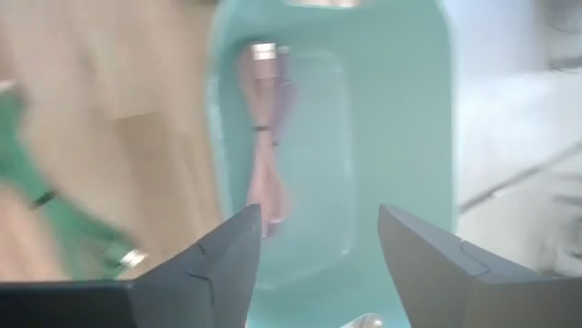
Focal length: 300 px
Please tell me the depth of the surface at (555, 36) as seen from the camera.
Roughly 84.1 inches
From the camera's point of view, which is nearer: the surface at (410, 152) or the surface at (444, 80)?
The surface at (444, 80)
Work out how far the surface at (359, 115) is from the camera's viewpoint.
Roughly 12.3 inches
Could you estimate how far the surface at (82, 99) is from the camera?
Roughly 8.5 inches
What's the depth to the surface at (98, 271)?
Roughly 9.3 inches
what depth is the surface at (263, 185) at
Roughly 11.1 inches
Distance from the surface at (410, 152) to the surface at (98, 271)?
Roughly 11.3 inches
